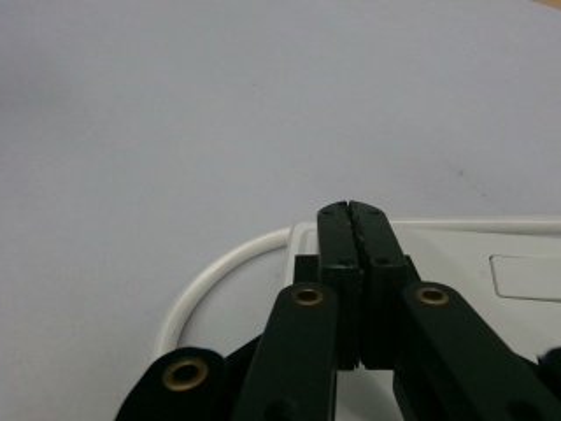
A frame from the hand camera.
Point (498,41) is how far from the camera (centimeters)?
Its depth is about 22.3 centimeters.
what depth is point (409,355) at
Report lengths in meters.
Depth: 0.067 meters.
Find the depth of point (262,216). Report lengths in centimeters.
Close to 16.0 centimeters.
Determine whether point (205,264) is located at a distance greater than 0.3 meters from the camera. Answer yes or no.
No.
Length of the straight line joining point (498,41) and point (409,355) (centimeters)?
~23.2 centimeters
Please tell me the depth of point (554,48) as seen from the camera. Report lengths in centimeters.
21.3 centimeters.
